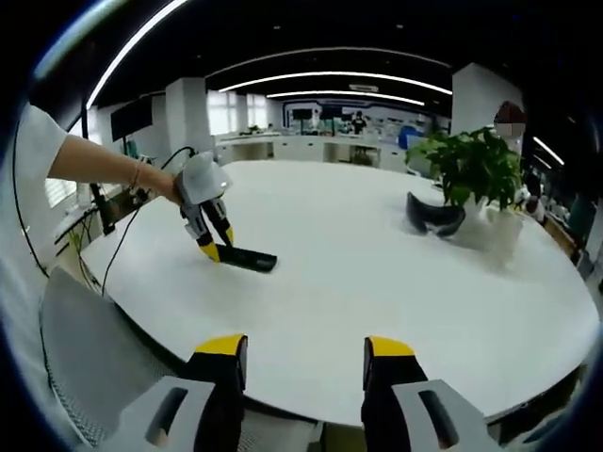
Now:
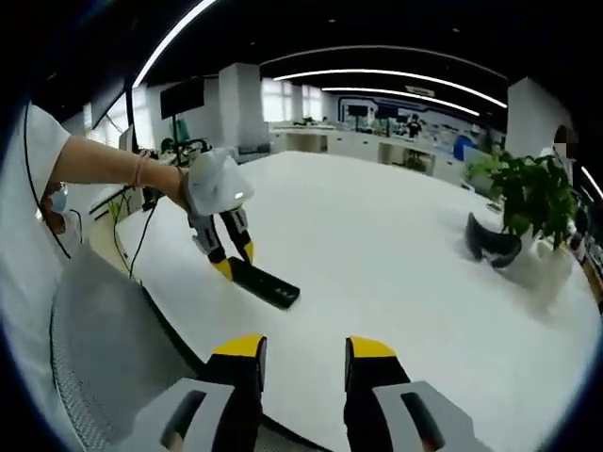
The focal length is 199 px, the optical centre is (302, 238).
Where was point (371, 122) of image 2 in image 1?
[316, 124]
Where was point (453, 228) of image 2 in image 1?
[398, 209]
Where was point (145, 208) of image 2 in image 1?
[107, 232]
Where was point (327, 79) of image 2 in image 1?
[271, 86]
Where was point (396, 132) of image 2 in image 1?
[341, 131]
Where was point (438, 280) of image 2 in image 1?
[386, 254]
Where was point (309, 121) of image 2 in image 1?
[255, 129]
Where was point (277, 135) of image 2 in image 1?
[224, 147]
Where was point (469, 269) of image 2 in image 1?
[417, 241]
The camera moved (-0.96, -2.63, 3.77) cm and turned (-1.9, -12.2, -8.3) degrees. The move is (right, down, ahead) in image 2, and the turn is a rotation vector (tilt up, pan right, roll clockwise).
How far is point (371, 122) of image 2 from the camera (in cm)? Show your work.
In image 1: (316, 124)
Lens distortion: too large to triangulate
Estimated depth ≈ 327.5 cm
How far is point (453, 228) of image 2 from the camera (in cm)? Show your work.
In image 1: (398, 209)
Lens distortion: too large to triangulate
Estimated depth ≈ 45.2 cm
